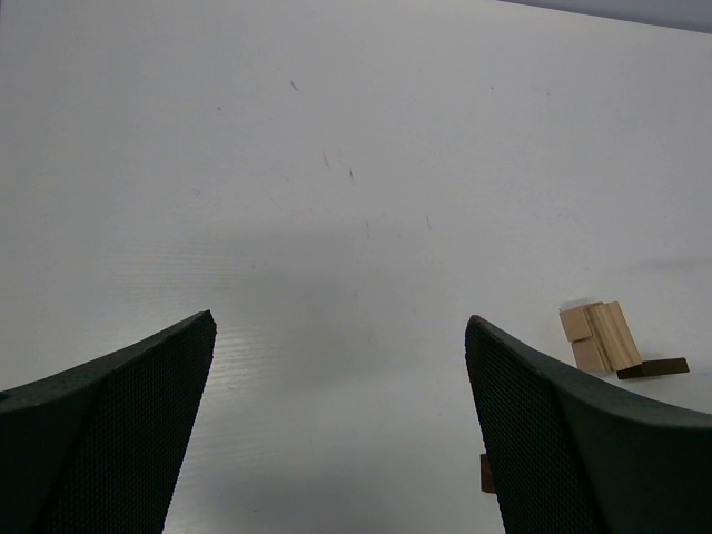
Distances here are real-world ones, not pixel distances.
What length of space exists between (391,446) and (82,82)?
1.344 feet

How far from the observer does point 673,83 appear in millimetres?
614

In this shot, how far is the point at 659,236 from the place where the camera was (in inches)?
20.07

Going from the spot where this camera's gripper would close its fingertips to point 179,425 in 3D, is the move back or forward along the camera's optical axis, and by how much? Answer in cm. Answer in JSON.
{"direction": "back", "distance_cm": 2.9}

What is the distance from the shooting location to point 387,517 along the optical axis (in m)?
0.334

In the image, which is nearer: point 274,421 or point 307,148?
point 274,421

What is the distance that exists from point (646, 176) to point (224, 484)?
57.9cm

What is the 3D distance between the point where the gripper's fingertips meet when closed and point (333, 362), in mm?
220

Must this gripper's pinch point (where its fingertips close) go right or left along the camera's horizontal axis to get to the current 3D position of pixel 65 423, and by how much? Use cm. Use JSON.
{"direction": "left", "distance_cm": 4.4}

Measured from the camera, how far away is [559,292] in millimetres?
445

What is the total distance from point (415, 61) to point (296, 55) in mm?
138

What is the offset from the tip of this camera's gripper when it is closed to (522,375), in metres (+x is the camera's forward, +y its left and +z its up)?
(-0.053, -0.043, -0.006)

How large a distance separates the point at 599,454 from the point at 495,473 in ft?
0.180

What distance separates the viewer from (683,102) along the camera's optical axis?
0.606 m

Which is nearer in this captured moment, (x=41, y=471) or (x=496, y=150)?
(x=41, y=471)

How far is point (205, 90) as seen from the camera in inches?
16.11

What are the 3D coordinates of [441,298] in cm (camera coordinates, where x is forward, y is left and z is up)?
(40.6, -8.1, -2.7)

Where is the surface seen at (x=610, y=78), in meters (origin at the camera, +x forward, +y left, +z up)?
(0.580, -0.345, 0.258)

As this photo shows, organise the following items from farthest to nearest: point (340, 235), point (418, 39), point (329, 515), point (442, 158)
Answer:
point (418, 39) → point (442, 158) → point (340, 235) → point (329, 515)

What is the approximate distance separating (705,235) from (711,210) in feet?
0.138

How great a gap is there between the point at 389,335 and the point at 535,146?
0.295 m

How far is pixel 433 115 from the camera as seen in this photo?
1.560ft

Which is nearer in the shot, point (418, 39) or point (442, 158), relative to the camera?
point (442, 158)

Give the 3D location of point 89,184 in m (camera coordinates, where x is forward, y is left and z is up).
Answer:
(0.353, 0.217, 0.070)

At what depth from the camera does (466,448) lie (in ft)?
1.206

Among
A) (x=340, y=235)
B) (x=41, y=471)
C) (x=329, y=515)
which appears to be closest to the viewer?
(x=41, y=471)

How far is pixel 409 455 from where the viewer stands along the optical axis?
13.91 inches
